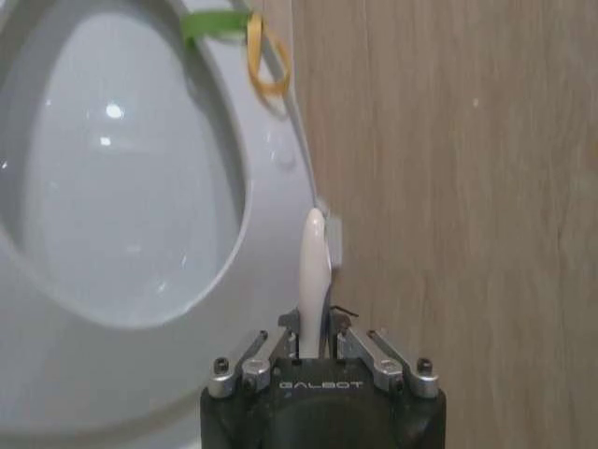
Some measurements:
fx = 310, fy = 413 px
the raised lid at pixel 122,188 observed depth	31 centimeters
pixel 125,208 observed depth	31 centimeters
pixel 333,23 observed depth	75 centimeters
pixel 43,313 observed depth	20 centimeters
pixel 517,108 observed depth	45 centimeters
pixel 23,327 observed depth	19 centimeters
